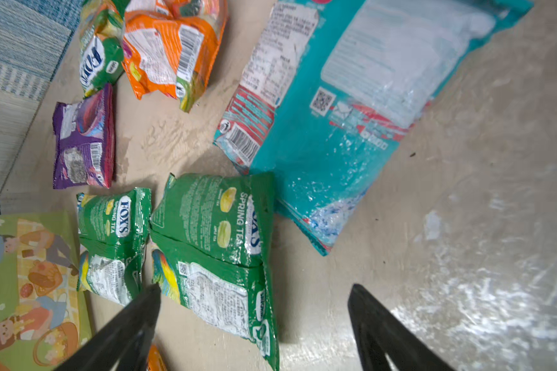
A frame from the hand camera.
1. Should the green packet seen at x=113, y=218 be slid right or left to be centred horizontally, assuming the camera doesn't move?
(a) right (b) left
a
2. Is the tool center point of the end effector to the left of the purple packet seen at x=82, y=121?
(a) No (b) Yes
a
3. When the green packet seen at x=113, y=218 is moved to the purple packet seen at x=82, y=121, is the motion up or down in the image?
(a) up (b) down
a
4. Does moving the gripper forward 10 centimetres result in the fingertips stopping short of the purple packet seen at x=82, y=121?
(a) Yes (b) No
a
